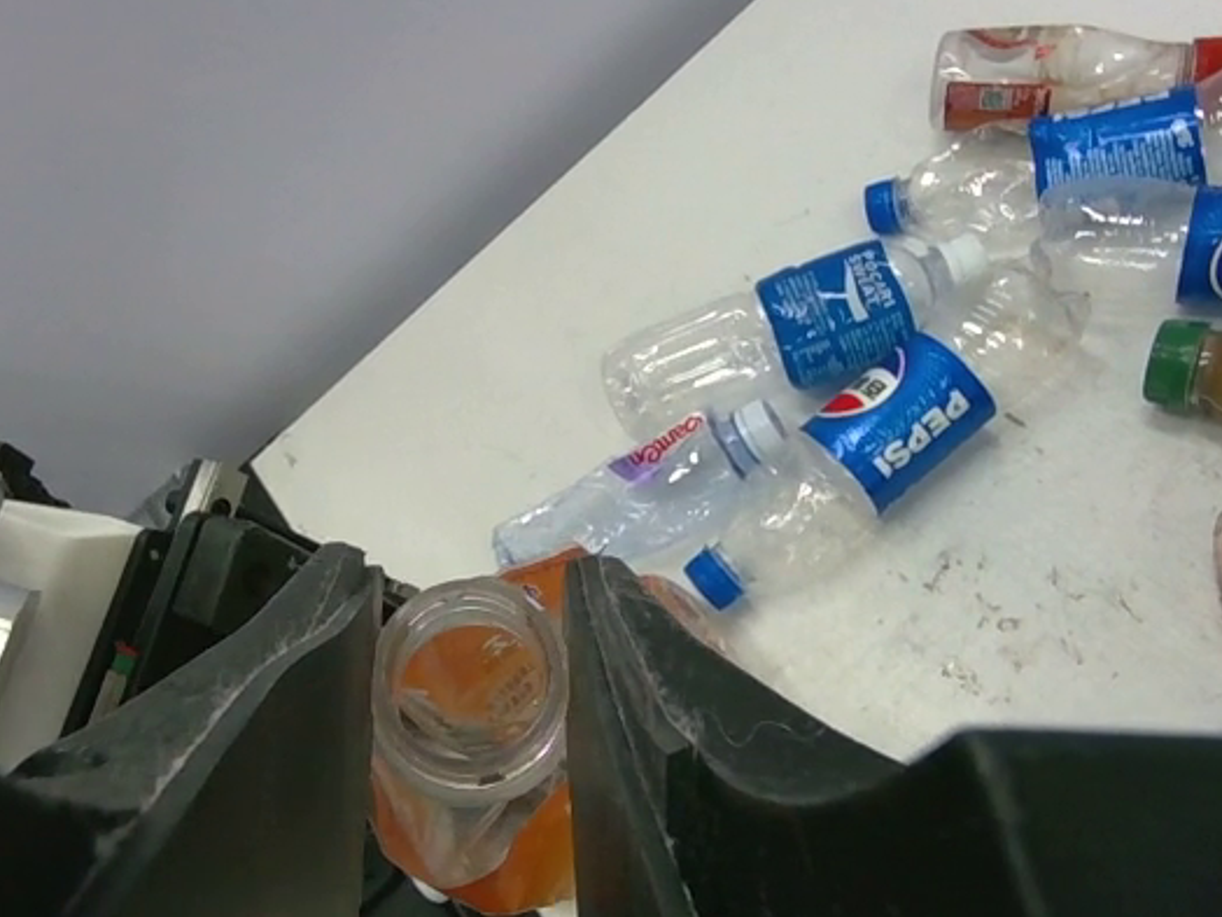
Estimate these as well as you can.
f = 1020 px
Q1. If you stuck a marker halfway between the red cap at (x=1209, y=47) and the white cap at (x=961, y=253), which side of the marker would the red cap at (x=1209, y=47) be on, left or right? Return JSON.
A1. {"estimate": "right"}

Q2. If you cut the photo vertically between the white cap at (x=961, y=253) and the red cap at (x=1209, y=47), would the red cap at (x=1209, y=47) be on the left-hand piece? Return JSON.
A2. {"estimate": "no"}

